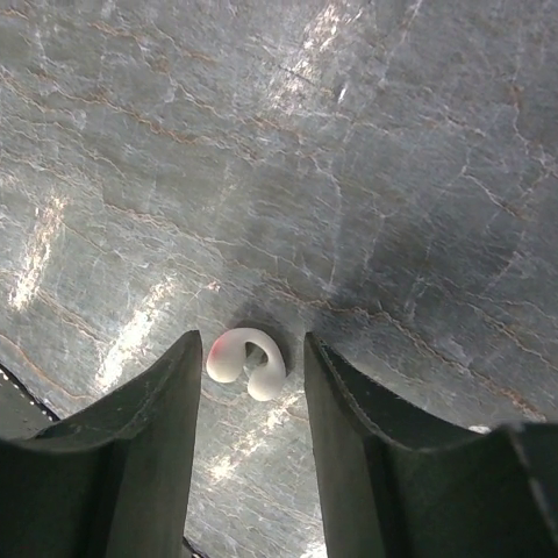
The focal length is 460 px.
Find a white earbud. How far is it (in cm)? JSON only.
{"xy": [227, 359], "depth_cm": 15.6}
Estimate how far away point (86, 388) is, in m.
0.208
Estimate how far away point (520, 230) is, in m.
0.116
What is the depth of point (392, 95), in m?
0.116
